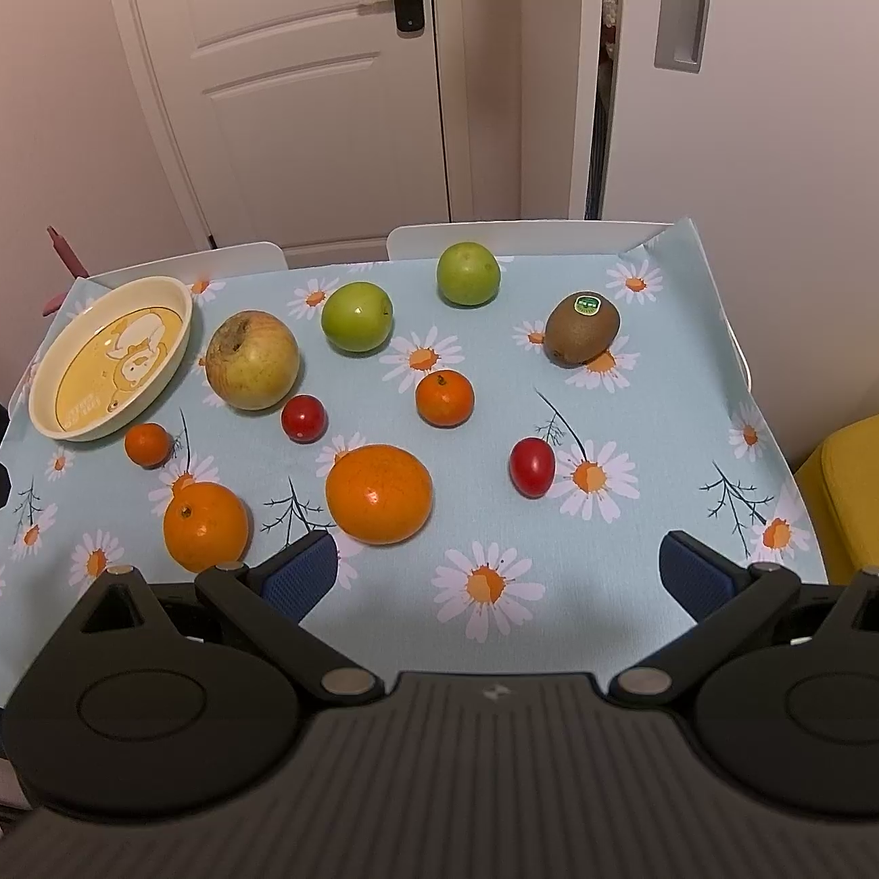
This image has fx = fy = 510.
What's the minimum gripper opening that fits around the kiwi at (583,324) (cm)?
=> approx. 6.2 cm
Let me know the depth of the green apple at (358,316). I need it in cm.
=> approx. 35.7 cm
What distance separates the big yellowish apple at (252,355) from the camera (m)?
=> approx. 0.316 m
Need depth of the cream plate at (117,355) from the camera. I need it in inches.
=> approx. 15.6 in
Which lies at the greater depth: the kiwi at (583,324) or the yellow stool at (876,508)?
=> the yellow stool
